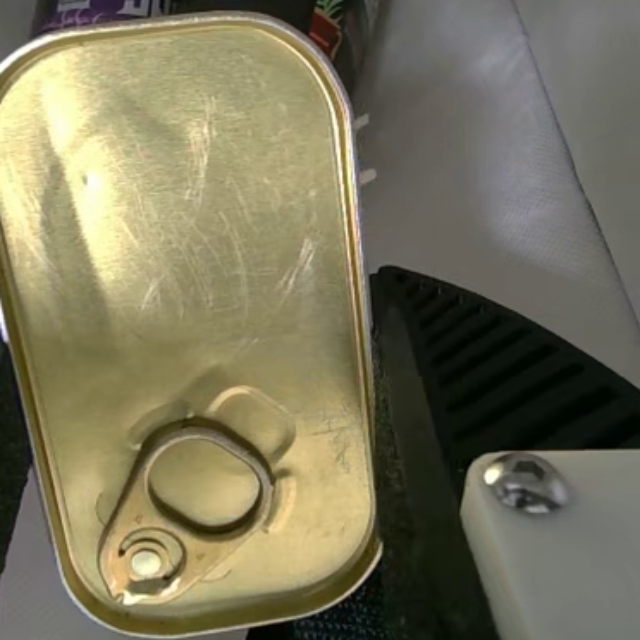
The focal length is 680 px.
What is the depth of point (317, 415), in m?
0.105
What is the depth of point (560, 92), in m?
0.262
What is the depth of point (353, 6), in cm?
23.5
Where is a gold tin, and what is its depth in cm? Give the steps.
Position in the image: (160, 166)
Opposite edges: (11, 347), (365, 302)
Apparent size = √((365 − 11)² + (347 − 302)²) = 357 px
Actual size ≈ 5.3 cm
Distance = focal length × actual size ÷ apparent size = 680 × 5.3 ÷ 357 = 10.1 cm
